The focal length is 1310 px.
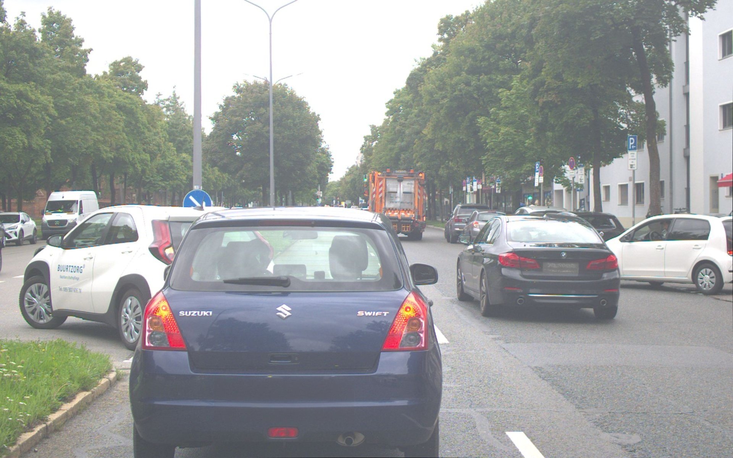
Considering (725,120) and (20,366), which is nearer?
(20,366)

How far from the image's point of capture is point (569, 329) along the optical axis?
16.5 metres

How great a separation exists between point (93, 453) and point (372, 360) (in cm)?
231

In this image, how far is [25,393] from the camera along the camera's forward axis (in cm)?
859

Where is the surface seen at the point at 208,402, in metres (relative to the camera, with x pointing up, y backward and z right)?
(-0.90, -6.64, -0.79)

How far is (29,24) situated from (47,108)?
422 cm

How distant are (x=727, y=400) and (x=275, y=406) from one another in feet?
17.3

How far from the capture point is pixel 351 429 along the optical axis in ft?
21.7

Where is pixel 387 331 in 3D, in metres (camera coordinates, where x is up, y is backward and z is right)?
(-0.55, -6.76, 0.12)

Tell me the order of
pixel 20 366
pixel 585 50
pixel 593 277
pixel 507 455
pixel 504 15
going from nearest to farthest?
pixel 507 455 < pixel 20 366 < pixel 593 277 < pixel 585 50 < pixel 504 15

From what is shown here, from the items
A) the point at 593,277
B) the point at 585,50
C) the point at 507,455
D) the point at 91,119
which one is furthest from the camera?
the point at 91,119

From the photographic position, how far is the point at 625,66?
35.0m

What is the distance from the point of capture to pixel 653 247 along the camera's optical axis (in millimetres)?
24767

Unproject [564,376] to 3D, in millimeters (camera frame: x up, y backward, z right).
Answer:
(-1384, -11999, 1833)

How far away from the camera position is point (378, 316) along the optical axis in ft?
22.3

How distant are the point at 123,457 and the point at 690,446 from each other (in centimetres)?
377

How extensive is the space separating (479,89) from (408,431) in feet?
173

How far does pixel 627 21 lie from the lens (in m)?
35.9

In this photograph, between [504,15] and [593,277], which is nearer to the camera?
[593,277]

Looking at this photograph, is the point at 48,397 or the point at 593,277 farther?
the point at 593,277

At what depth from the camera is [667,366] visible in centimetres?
1297

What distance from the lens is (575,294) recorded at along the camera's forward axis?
54.7 feet

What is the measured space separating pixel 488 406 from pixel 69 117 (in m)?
63.8
